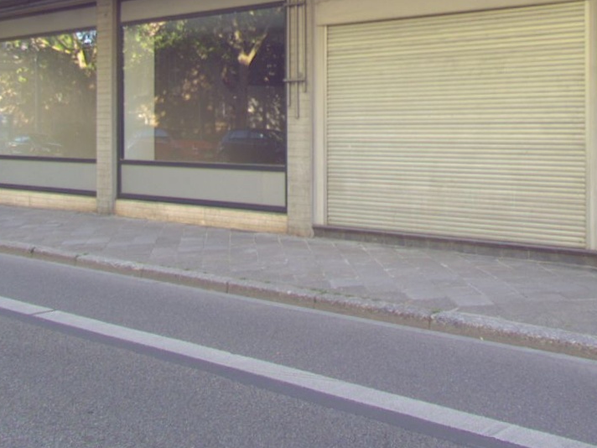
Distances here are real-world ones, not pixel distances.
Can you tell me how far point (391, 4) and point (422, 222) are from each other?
8.09 feet

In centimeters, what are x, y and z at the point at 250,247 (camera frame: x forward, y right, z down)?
(994, -57, 26)

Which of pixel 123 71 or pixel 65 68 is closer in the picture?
pixel 123 71

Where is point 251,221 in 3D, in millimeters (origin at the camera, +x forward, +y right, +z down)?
(11227, -619, -45)

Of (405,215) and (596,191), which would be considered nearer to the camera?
(596,191)

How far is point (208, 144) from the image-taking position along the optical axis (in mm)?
20037

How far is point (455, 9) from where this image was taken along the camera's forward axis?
902 cm

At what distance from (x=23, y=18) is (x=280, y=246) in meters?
7.44

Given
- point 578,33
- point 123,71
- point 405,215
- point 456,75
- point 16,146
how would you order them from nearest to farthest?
point 578,33 < point 456,75 < point 405,215 < point 123,71 < point 16,146

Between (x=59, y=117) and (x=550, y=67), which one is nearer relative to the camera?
(x=550, y=67)

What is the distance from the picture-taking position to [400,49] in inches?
375

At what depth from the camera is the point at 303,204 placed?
416 inches

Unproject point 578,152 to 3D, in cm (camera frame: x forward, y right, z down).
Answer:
(836, 277, -70)

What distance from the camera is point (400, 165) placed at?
971 cm

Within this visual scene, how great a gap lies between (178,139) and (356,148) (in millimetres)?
9893

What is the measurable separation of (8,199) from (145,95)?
3.65 m

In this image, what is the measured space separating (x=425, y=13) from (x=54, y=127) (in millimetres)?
9775

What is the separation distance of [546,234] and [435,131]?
5.36 ft

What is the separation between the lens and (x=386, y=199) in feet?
32.5

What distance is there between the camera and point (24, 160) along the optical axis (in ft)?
47.8

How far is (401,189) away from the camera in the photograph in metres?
9.74

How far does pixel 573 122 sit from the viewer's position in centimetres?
839

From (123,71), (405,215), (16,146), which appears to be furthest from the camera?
(16,146)
